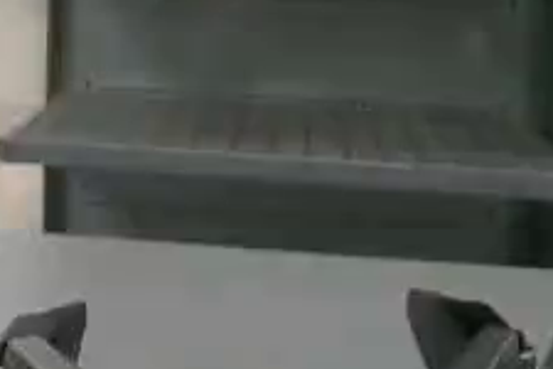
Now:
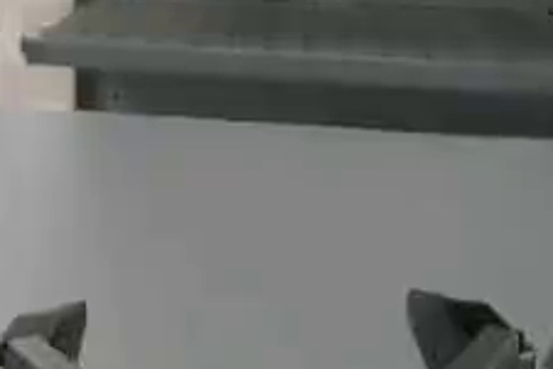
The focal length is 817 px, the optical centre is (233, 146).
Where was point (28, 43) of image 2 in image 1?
[0, 141]
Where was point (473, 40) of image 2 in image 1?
[428, 141]
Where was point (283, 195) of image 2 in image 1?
[245, 329]
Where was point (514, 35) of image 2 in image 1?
[467, 135]
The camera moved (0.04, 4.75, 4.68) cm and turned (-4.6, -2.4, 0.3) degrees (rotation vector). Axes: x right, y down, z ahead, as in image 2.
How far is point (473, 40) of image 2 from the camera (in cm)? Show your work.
In image 1: (428, 141)
Lens distortion: small
Without the rotation = (428, 141) rotated by (4.6, 2.4, -0.3) degrees = (465, 74)
Disparity in y = 74 − 40 = 34 px
Pixels from centre = 74 − 146 = -72 px
Depth = (focal length × move down − pixels from centre × move ahead) ÷ disparity = (817 × 4.75 − (-72) × 4.68) ÷ 34 = (3880.75 − (-336.96)) ÷ 34 = 4217.71 ÷ 34 = 124.1 cm
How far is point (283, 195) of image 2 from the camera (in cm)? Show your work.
In image 1: (245, 329)
Lens distortion: small
Without the rotation = (245, 329) rotated by (4.6, 2.4, -0.3) degrees = (280, 261)
Disparity in y = 261 − 195 = 66 px
Pixels from centre = 261 − 146 = 115 px
Depth = (focal length × move down − pixels from centre × move ahead) ÷ disparity = (817 × 4.75 − 115 × 4.68) ÷ 66 = (3880.75 − 538.2) ÷ 66 = 3342.55 ÷ 66 = 50.6 cm
